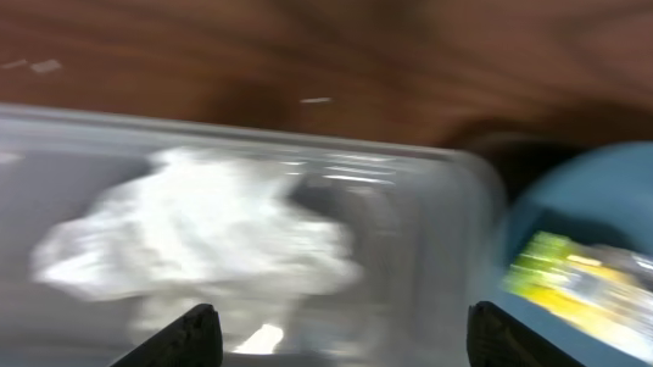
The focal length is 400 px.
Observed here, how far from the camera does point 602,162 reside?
0.676 feet

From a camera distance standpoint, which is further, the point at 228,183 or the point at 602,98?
the point at 602,98

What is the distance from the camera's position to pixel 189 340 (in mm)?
86

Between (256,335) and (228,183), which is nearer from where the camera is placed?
(228,183)

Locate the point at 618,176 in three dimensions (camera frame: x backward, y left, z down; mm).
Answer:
(-225, -172, -4)

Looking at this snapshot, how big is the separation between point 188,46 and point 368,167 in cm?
13.3

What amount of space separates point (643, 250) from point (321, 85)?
23.6cm

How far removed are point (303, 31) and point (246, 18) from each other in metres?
0.036

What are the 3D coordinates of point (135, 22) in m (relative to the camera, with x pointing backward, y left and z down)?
(-0.243, 0.116, -0.098)

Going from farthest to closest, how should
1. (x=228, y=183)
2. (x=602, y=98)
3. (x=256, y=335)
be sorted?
(x=602, y=98), (x=256, y=335), (x=228, y=183)

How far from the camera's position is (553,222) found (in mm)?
246

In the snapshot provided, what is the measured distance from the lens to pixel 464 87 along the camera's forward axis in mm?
250

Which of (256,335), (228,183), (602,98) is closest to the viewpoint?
(228,183)

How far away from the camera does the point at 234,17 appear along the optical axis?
0.806 ft

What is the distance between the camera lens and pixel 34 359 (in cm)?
23.3

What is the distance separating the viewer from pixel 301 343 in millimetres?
237

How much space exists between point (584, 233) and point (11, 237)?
0.351 metres

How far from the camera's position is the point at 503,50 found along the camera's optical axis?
0.825ft

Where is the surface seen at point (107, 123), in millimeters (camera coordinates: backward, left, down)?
(-238, 130, -35)

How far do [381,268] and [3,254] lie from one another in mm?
223

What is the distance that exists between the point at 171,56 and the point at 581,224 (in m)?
0.280

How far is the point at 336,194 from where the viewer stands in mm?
240
